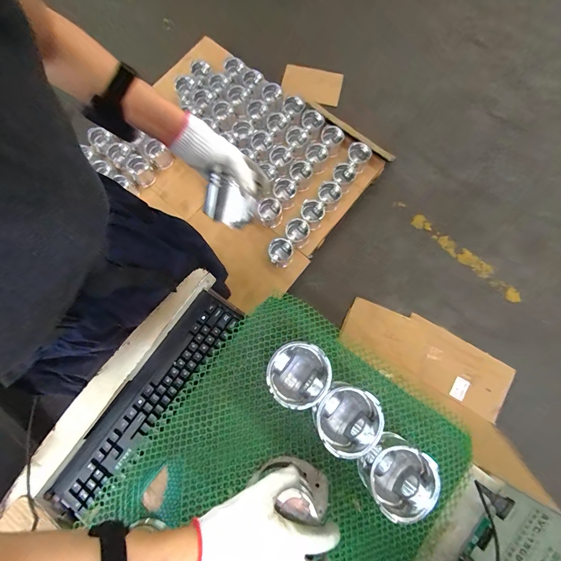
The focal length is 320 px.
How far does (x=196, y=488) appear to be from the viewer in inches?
19.03

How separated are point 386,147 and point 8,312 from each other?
1.538m

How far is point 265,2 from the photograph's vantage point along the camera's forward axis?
1509 millimetres

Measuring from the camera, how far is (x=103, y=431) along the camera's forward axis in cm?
59.4

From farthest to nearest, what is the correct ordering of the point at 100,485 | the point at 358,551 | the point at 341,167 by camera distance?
the point at 341,167 > the point at 100,485 > the point at 358,551

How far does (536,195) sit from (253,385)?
158.2 cm

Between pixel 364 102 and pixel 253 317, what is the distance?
1.335m

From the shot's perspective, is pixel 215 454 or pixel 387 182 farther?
pixel 387 182

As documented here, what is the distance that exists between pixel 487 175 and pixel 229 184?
1.421 m

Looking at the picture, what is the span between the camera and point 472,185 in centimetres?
143.1

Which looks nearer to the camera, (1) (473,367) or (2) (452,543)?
(2) (452,543)

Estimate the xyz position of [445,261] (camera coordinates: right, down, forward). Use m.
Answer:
(0.734, -0.087, 1.408)

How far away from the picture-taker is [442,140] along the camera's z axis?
140.5cm

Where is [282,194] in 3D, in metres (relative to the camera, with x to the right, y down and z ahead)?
(0.009, -0.344, 1.260)

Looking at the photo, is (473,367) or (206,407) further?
(473,367)

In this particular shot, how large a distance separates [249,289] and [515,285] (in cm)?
118.1

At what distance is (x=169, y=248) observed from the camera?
1.860ft

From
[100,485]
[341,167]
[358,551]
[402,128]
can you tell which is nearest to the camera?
[358,551]

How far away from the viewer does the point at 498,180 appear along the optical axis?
4.677ft

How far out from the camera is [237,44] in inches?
64.52

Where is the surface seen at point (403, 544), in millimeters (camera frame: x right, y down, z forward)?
(184, 397, 474)

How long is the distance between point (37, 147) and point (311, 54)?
169.9cm

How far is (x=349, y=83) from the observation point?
1.466 metres
